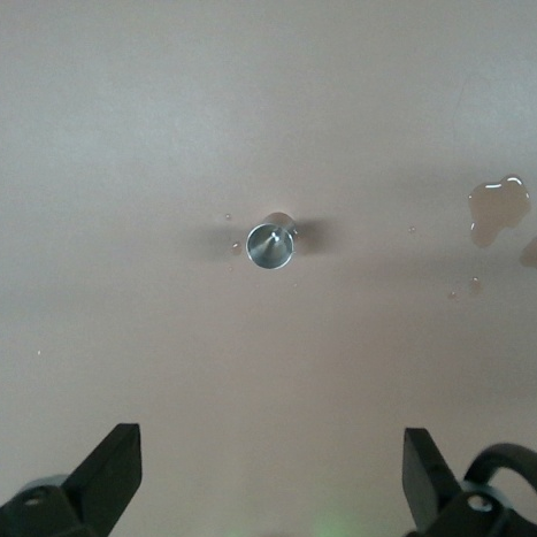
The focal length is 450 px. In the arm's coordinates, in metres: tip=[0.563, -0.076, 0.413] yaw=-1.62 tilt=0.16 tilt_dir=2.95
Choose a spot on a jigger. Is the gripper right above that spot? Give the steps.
Jigger: pixel (270, 244)
Going straight down, the gripper lands at: (299, 249)
Error right in the picture ≈ -0.027 m
Error up in the picture ≈ 0.025 m
Picture right, in the arm's axes = (cos(yaw), sin(yaw)) = (cos(-1.62), sin(-1.62)) = (-0.049, -0.999)
Picture up, in the arm's axes = (-sin(yaw), cos(yaw)) = (0.999, -0.049)
Move = error right * picture right + error up * picture up = -0.027 * (-0.049, -0.999) + 0.025 * (0.999, -0.049) = (0.026, 0.026) m
Target = tip + move = (0.563, -0.076) + (0.026, 0.026) = (0.589, -0.050) m
Distance to move = sqrt(0.026^2 + 0.026^2) = 0.037 m
Lined up (within 0.02 m)? 0.037 >= 0.02, so no
